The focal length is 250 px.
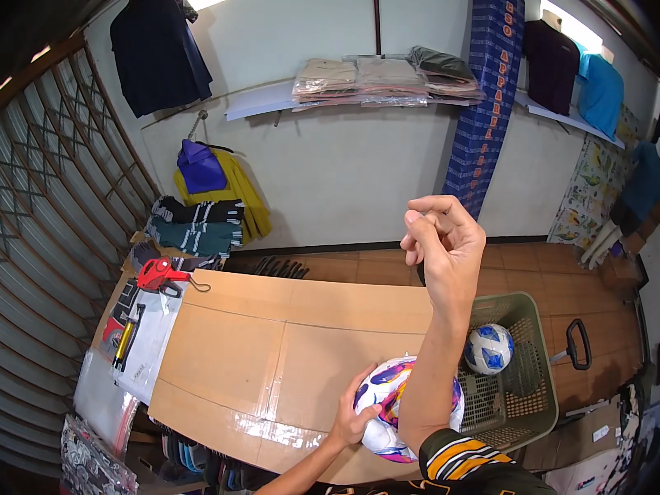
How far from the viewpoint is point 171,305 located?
687 mm

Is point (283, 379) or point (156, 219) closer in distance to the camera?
point (283, 379)

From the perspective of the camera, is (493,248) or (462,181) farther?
(493,248)

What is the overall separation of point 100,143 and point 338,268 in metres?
2.06

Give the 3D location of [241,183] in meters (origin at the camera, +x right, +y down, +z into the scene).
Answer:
(-0.516, -0.374, 1.382)

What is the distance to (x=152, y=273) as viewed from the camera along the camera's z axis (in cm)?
70.5

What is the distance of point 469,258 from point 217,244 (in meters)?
0.96

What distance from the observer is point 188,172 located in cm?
122.1

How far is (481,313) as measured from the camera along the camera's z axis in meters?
0.84

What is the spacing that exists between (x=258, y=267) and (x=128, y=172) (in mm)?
1461

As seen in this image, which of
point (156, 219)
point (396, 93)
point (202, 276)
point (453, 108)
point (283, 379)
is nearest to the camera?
point (283, 379)

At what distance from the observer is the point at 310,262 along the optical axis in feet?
6.29

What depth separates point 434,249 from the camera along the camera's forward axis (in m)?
0.22

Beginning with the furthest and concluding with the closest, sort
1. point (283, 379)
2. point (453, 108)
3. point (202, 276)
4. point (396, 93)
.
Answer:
1. point (453, 108)
2. point (396, 93)
3. point (202, 276)
4. point (283, 379)

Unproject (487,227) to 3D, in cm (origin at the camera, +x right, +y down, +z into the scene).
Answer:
(114.5, -15.1, 158.3)

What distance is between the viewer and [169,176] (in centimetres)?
152.5

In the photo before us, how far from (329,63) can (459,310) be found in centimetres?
128.8

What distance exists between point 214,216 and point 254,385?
0.75 m

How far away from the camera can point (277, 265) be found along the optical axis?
3.553 ft

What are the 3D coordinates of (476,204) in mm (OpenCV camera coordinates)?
(927, -276, 1397)

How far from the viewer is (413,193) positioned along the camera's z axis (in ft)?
5.30

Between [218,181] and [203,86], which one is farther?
[218,181]

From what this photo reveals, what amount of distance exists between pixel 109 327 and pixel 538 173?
8.590 ft
